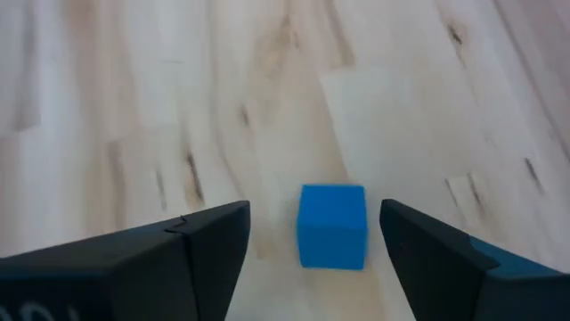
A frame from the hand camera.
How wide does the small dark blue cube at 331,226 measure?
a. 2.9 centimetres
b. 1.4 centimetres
a.
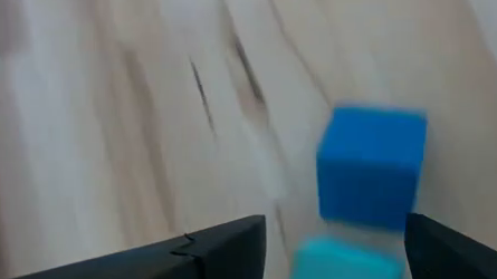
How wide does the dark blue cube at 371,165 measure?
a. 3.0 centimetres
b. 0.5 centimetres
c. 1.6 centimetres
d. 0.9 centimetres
a.
